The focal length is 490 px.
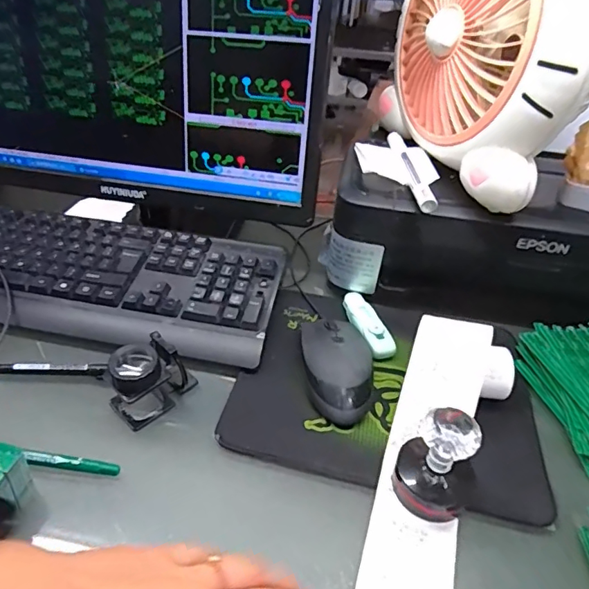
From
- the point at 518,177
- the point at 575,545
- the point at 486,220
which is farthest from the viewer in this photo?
the point at 486,220

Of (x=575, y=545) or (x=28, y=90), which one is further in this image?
(x=28, y=90)

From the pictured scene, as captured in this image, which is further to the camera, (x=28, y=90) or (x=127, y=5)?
(x=28, y=90)

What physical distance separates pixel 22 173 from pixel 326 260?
1.223ft

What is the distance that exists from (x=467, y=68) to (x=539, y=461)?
335mm

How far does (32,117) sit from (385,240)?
41.3 cm

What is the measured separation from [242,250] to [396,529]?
0.306m

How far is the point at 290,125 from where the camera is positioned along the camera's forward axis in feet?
1.595

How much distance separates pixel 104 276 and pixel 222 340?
144 mm

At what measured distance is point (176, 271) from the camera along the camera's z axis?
50.4 cm

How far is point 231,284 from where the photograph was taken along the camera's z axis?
19.28 inches

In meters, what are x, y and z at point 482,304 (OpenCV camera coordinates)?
(0.194, 0.009, 0.524)

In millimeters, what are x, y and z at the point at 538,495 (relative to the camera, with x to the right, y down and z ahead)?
(176, 145, 375)

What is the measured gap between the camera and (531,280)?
49.7 centimetres

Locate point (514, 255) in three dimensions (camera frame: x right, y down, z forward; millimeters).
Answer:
(211, -38, 487)

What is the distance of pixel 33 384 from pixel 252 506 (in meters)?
0.219

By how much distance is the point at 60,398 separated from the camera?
414 millimetres

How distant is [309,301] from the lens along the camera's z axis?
1.778 feet

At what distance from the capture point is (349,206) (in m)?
0.476

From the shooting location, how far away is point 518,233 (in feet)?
1.502

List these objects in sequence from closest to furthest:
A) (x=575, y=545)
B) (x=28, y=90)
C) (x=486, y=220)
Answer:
(x=575, y=545), (x=486, y=220), (x=28, y=90)

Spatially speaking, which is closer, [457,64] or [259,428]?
[259,428]

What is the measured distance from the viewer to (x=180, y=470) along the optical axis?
368mm
